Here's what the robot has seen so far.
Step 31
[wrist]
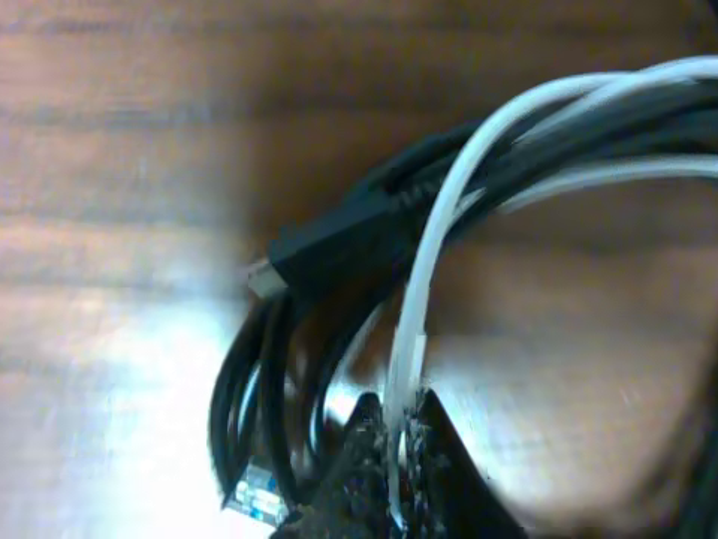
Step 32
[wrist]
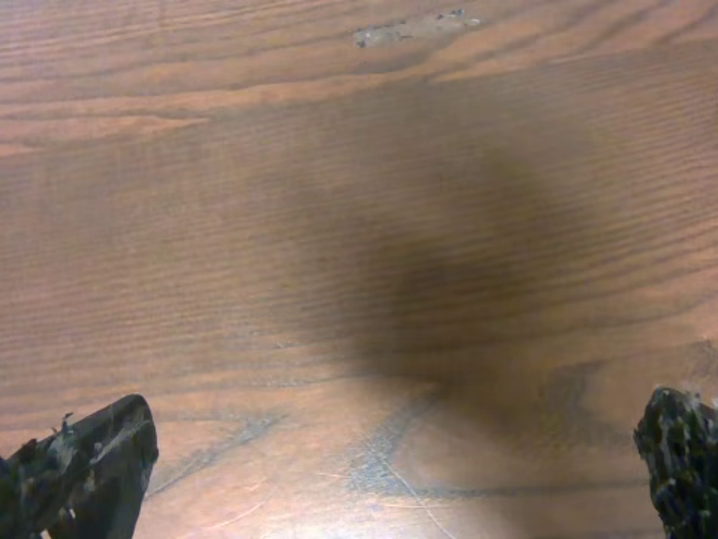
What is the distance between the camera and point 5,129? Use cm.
32
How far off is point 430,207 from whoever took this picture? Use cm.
27
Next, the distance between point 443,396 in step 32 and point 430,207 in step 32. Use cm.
10
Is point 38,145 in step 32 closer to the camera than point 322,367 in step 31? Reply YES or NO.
NO
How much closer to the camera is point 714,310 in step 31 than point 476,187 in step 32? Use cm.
17
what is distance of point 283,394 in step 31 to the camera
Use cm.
10
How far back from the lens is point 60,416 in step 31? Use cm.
11
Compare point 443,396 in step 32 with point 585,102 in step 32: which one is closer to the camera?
point 443,396 in step 32
